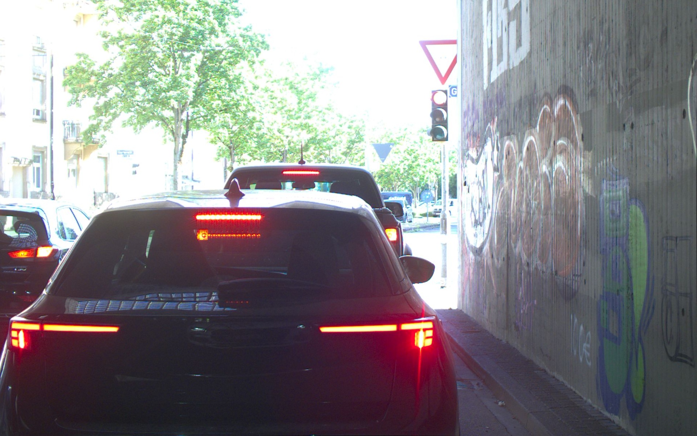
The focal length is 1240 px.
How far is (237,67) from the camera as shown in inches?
2216

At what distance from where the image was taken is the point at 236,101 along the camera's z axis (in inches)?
2387

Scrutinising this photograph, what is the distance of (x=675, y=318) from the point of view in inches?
258

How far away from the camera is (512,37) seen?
12177 millimetres

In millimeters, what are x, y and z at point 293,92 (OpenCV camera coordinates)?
(-2846, -6444, 66939)

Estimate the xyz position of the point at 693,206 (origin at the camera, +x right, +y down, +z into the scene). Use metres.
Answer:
(1.76, -0.03, 6.30)

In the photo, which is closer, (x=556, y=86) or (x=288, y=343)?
(x=288, y=343)

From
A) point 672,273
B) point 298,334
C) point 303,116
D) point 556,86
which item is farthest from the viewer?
point 303,116

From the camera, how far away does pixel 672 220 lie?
6678 millimetres

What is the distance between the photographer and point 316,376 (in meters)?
4.31

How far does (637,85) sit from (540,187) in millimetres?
3401

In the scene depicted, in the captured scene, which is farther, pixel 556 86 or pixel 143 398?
pixel 556 86

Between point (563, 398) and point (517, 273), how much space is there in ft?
10.4

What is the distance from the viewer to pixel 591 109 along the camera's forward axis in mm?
8668

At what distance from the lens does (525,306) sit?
37.7 ft

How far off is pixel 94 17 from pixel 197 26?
11.1 metres

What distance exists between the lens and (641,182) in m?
7.27

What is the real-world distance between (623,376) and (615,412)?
37cm

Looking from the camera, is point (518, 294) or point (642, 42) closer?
point (642, 42)

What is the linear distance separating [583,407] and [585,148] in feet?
5.95

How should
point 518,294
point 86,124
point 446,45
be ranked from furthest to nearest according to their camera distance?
point 86,124 → point 446,45 → point 518,294

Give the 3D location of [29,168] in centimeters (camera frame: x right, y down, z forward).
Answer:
(-1486, -212, 5829)

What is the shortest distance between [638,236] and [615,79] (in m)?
1.15
